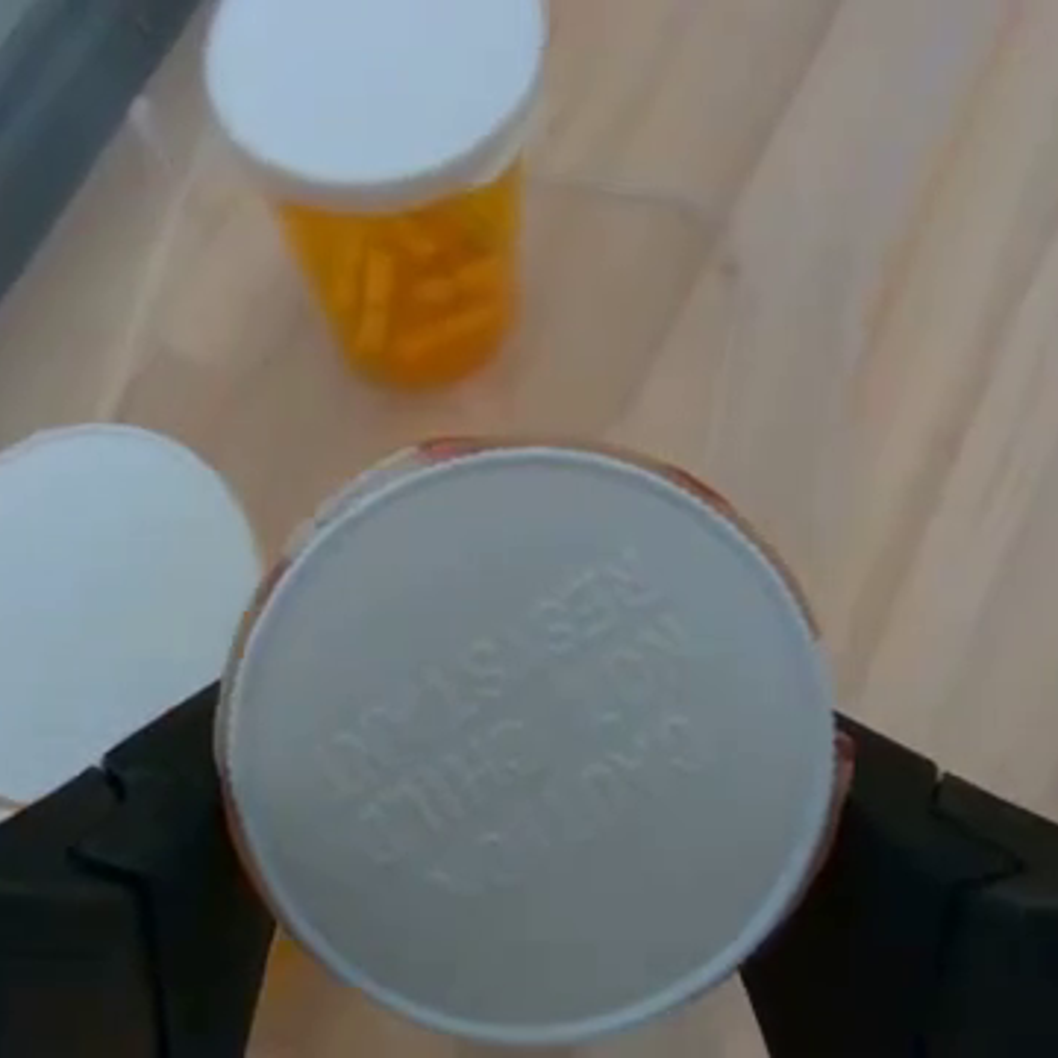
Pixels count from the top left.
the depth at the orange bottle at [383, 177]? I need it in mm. Maybe 112mm.
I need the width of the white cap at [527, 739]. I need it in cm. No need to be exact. It measures about 4cm.
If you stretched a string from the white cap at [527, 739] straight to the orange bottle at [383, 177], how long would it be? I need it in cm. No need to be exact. They're about 8cm apart.
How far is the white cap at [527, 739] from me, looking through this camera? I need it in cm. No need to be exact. Roughly 6cm from the viewpoint.
